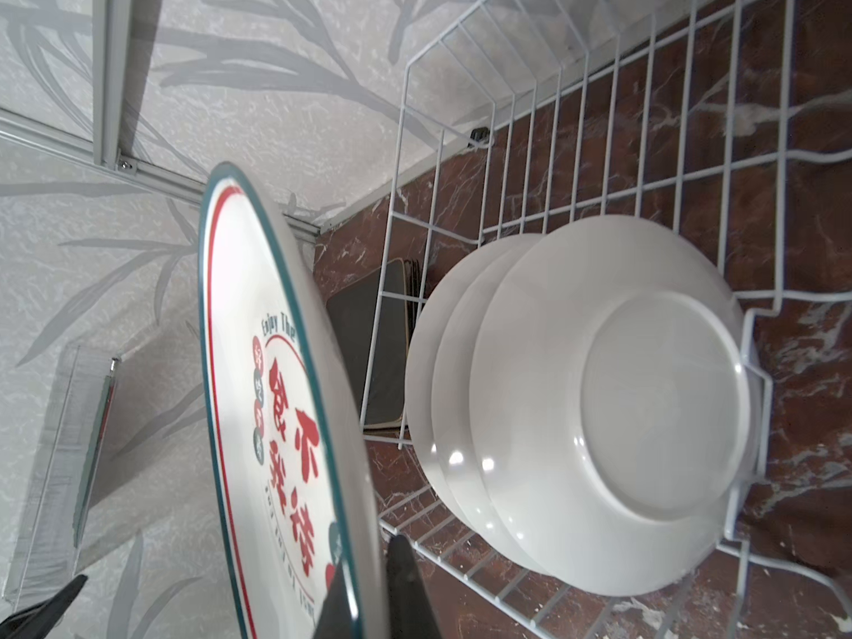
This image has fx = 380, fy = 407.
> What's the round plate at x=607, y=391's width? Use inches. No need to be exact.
6
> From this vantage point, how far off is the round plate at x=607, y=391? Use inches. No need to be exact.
7
